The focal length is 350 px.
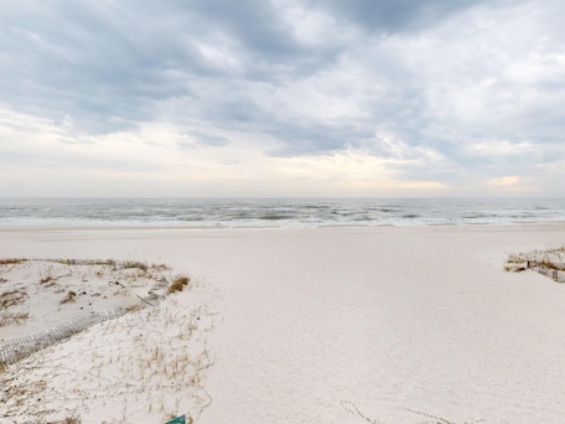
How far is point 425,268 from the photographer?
17757 millimetres

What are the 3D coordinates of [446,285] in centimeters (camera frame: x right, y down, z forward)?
(694, 312, 1433)

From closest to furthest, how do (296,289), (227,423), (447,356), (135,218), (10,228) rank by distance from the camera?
(227,423), (447,356), (296,289), (10,228), (135,218)

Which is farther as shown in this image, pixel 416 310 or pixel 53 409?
pixel 416 310

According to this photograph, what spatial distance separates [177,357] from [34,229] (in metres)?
39.0

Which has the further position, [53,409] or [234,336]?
[234,336]

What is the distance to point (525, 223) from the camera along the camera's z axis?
144 ft

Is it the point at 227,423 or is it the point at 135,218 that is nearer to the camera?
the point at 227,423

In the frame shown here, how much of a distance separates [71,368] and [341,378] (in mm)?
5896

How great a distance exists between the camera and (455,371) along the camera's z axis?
745cm

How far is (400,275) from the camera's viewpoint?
641 inches

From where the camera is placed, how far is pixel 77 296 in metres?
13.2

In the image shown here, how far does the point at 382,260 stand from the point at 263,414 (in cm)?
1507

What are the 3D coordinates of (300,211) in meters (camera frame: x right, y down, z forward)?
(3.97, -0.04, 73.09)

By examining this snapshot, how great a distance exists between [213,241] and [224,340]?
2027cm

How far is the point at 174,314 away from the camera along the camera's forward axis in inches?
454

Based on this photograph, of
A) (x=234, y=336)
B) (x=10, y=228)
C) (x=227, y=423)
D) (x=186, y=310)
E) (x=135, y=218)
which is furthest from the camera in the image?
(x=135, y=218)

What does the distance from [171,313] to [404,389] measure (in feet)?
25.2

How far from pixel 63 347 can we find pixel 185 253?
14.2m

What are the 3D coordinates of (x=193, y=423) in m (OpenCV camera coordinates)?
(-1.47, 3.57, 6.05)

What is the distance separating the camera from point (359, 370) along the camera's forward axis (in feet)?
25.4

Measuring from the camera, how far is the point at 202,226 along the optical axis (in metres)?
42.8

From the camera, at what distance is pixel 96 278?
15444 millimetres
